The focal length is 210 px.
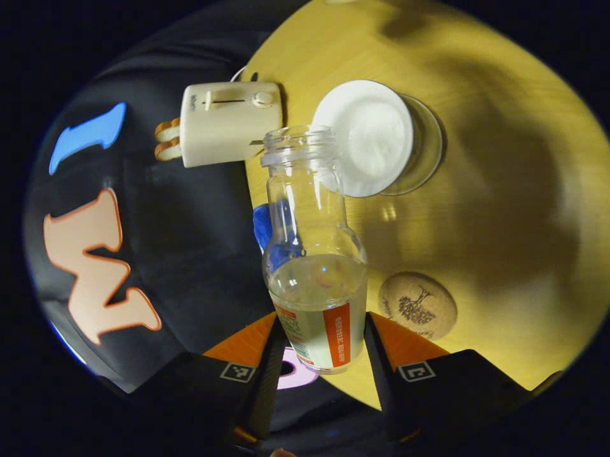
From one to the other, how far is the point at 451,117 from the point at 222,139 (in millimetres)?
272

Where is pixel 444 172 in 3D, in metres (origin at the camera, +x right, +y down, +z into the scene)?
(0.103, -0.049, 0.121)

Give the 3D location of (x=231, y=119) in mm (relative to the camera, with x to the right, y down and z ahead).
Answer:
(-103, -166, 224)

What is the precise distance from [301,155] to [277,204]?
2.7 cm

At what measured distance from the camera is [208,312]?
0.420m

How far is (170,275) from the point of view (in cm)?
38.2

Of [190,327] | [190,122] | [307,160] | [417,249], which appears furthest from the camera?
[190,327]

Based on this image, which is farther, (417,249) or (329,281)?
(417,249)

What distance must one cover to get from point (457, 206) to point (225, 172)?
1.542 ft

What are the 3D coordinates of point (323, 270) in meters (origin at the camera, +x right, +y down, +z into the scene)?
(0.008, 0.022, 0.090)

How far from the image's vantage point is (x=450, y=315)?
0.438 ft

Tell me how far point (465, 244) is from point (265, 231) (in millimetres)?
275

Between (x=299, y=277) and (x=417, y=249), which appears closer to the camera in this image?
(x=299, y=277)

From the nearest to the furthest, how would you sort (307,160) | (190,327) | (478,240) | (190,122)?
(307,160), (478,240), (190,122), (190,327)

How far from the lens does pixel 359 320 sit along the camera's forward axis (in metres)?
0.102

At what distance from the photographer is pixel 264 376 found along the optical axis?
0.067 metres

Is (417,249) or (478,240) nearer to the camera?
(478,240)

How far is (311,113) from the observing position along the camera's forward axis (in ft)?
0.747

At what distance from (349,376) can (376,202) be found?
17.67 inches

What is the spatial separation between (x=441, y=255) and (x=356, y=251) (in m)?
0.094

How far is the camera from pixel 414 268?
0.161 metres

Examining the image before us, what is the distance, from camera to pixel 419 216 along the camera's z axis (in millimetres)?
148

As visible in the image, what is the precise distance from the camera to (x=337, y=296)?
0.089 m
